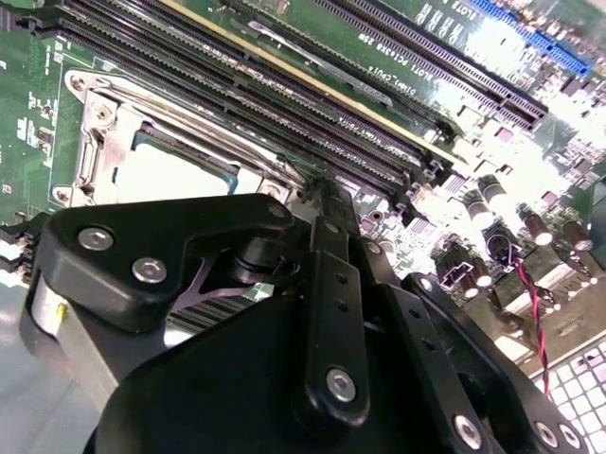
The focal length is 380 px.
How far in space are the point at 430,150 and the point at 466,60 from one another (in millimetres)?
30

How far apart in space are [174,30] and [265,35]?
30 mm

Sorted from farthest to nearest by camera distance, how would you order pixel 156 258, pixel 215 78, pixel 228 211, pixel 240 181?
1. pixel 240 181
2. pixel 215 78
3. pixel 228 211
4. pixel 156 258

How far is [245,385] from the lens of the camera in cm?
6.4

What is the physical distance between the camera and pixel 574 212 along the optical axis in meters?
0.150

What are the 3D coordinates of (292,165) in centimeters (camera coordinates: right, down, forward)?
(-0.4, -2.3, 15.0)

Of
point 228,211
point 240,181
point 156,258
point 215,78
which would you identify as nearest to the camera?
point 156,258

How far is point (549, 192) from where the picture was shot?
145mm

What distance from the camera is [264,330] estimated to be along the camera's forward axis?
0.078 metres

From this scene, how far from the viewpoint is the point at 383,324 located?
0.095m

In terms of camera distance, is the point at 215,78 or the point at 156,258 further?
the point at 215,78

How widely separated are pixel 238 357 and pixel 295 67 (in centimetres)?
9.6

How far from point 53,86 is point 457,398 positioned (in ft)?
0.542

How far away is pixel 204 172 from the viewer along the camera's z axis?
0.146 m

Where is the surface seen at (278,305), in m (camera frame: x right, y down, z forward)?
(-0.005, 0.019, 0.086)

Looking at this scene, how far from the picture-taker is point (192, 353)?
66 mm

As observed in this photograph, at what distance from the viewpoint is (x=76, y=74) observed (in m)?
0.135

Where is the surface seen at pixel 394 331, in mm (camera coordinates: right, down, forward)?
(22, 25, 89)

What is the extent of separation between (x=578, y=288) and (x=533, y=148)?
63 millimetres

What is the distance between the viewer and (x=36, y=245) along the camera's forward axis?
6.93 inches

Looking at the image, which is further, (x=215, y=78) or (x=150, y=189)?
(x=150, y=189)

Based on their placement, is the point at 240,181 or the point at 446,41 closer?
the point at 446,41
